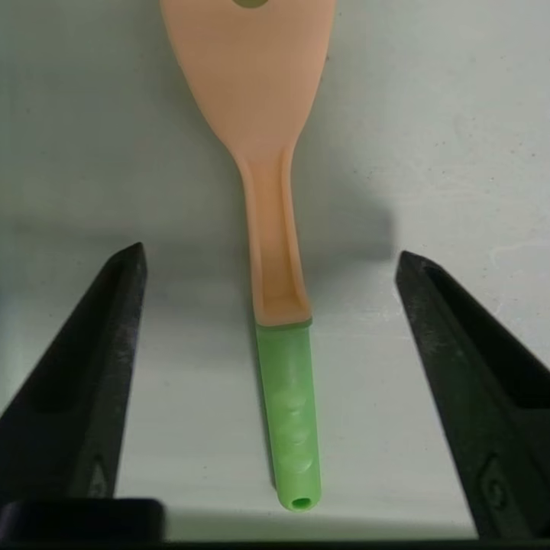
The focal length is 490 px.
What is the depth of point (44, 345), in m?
0.141
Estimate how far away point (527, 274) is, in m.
0.138
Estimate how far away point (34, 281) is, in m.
0.133
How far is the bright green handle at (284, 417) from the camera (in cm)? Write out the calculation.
Physical size ~ 1.4 cm
Edges: (266, 419), (314, 415)
Size in pixels = sqrt((314 - 266)**2 + (419 - 415)**2) = 48 px
Distance from the camera = focal length * physical size / size in pixels = 490 * 1.4 / 48 = 14.3 cm
